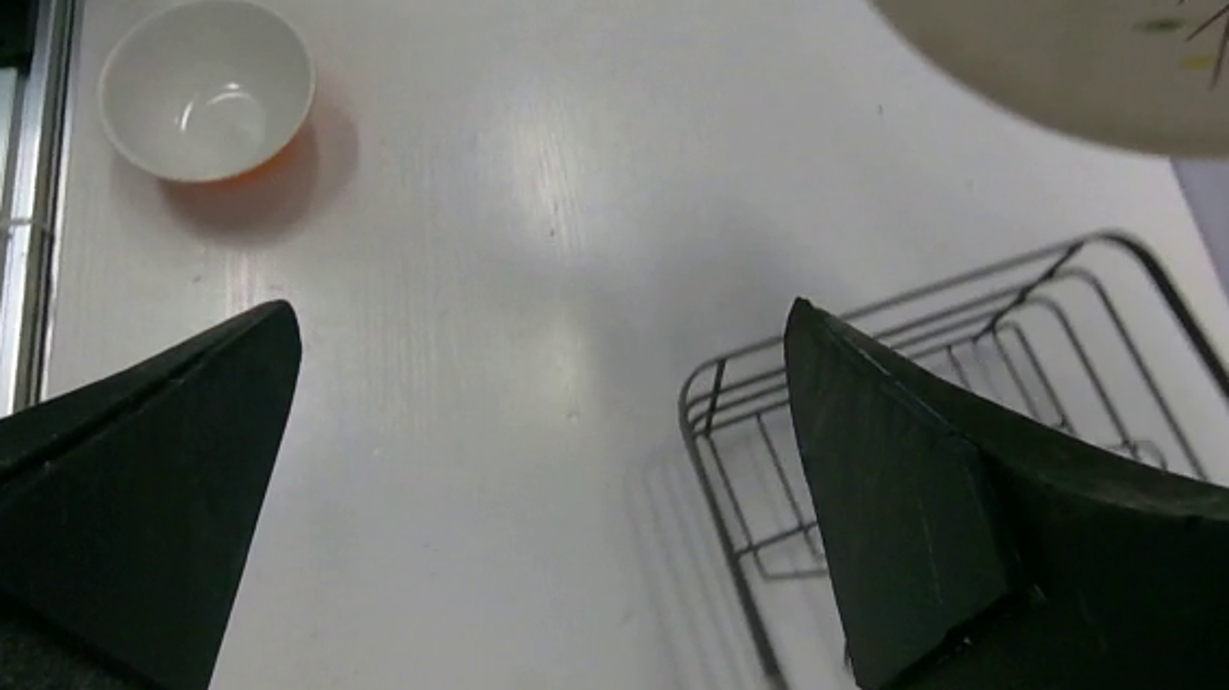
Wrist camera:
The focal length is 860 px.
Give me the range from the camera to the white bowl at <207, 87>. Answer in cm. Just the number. 50.5
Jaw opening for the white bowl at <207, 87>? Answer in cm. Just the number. 11.5
